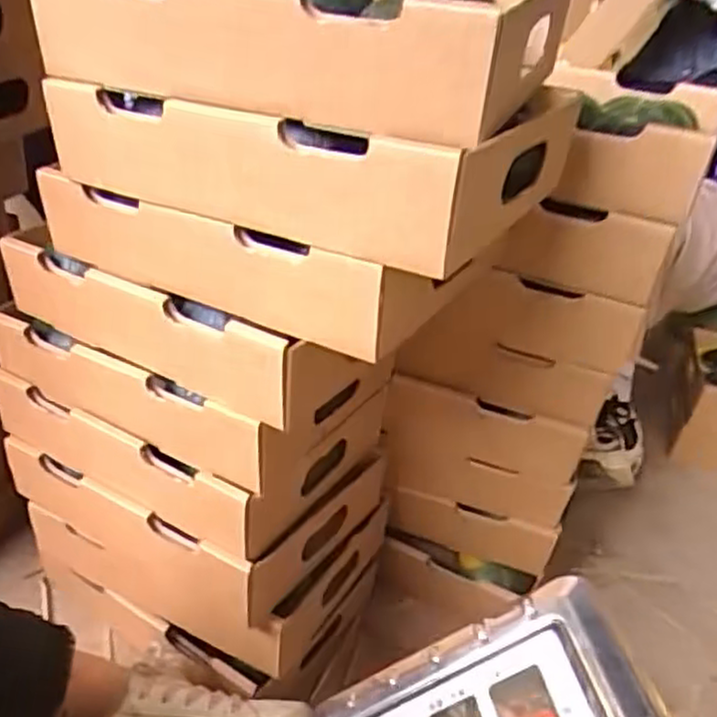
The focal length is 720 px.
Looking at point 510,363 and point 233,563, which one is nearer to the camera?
point 233,563

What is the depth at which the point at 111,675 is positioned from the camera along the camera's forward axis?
1.853ft

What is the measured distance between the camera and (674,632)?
0.80 meters

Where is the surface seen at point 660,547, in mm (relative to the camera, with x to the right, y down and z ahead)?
(368, 233, 911)

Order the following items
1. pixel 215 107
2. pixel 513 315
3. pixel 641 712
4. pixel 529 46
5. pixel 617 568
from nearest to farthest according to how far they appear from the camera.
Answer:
pixel 641 712 < pixel 215 107 < pixel 529 46 < pixel 513 315 < pixel 617 568

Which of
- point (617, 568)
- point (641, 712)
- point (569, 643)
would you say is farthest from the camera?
point (617, 568)

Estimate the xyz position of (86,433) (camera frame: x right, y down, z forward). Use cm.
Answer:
(-23.1, 6.3, 59.1)

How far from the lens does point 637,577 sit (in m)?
0.87

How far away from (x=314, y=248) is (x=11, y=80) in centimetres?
32.0

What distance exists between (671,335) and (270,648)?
1.01 meters

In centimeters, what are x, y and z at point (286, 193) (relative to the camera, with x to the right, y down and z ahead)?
(-4.1, -9.3, 41.2)

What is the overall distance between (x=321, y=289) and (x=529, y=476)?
375 millimetres

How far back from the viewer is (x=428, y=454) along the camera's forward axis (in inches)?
29.30

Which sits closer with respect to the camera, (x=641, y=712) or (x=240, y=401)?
(x=641, y=712)

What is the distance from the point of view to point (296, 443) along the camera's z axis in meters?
0.56

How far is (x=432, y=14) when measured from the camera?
1.268 ft

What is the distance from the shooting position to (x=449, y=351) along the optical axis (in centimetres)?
69.3

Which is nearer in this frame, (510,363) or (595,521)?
(510,363)

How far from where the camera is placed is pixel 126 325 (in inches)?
20.81

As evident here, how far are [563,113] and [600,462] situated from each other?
482 mm

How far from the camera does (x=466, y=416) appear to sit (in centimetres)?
71.0

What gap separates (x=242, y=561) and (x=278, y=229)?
26.1cm

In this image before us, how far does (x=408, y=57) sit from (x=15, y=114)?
1.154 ft
